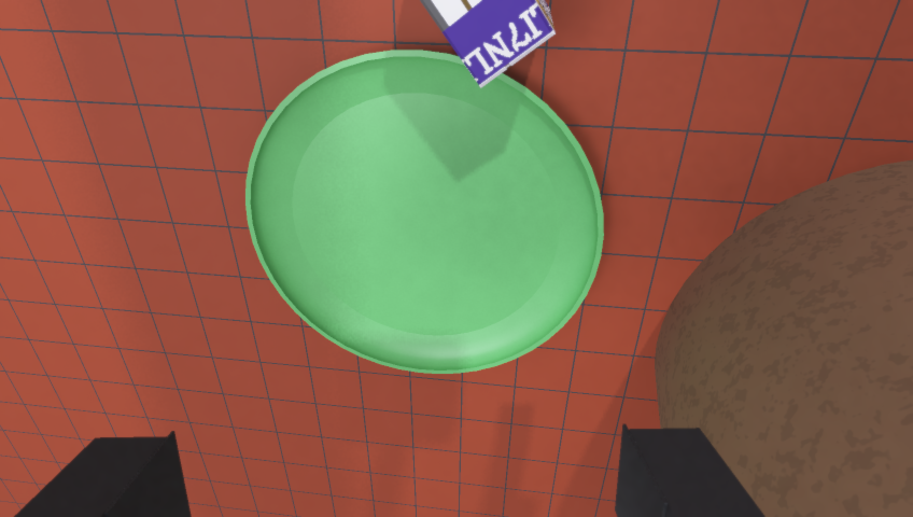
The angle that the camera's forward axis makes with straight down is 32°.
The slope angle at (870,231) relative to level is 85°.
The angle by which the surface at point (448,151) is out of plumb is 90°.
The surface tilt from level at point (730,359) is 86°.
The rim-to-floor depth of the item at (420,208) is 8 millimetres.
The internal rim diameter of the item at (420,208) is 138 millimetres.
